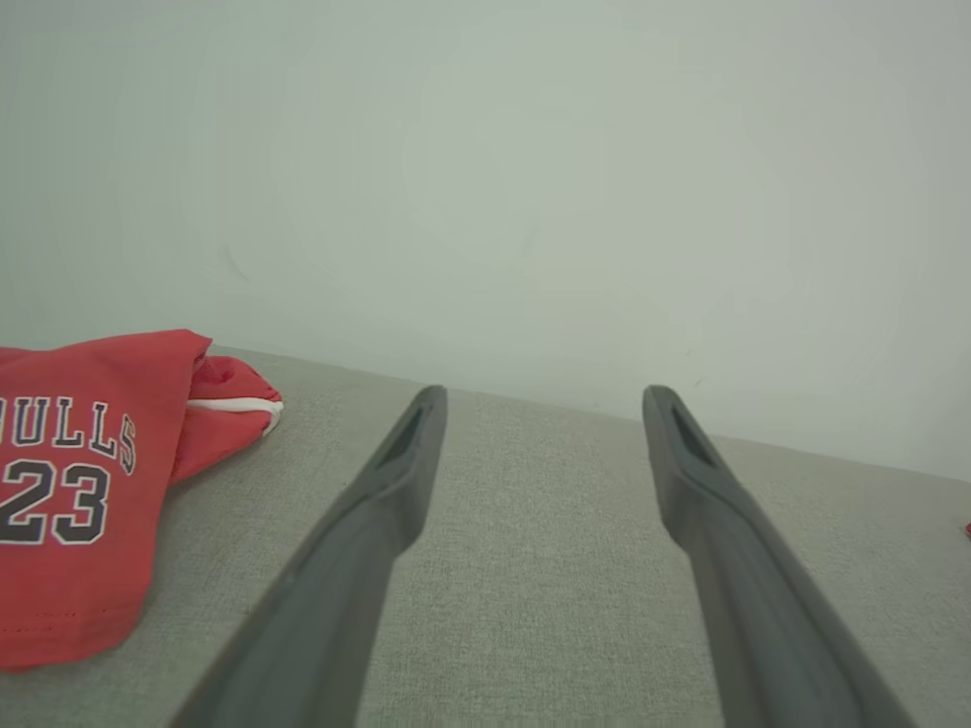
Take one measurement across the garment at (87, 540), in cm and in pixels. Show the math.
Real size ≈ 12.4 cm
Edges: (87, 342), (87, 655)
Size in pixels = 655 − 342 = 313 px
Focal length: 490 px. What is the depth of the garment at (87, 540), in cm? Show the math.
Distance = focal length × real size ÷ size in pixels = 490 × 12.4 ÷ 313 = 19.4 cm
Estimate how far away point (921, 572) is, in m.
0.369
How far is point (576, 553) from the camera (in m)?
0.289
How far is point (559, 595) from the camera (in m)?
0.261
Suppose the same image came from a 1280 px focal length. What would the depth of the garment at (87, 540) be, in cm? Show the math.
Distance = focal length × real size ÷ size in pixels = 1280 × 12.4 ÷ 313 = 50.7 cm
